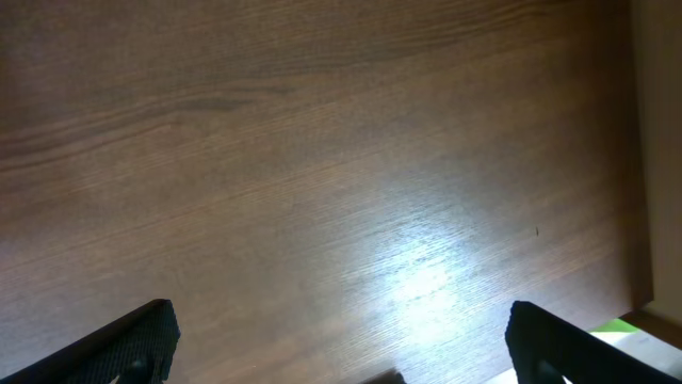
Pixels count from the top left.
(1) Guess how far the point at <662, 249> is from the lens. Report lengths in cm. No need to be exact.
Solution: 42 cm
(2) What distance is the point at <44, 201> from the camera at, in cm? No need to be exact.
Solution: 27 cm
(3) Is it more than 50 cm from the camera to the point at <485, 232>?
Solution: no
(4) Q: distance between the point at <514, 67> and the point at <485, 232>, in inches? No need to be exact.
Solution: 7 in
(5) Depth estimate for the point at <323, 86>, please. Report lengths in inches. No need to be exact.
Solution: 12 in
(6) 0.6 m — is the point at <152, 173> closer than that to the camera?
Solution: yes
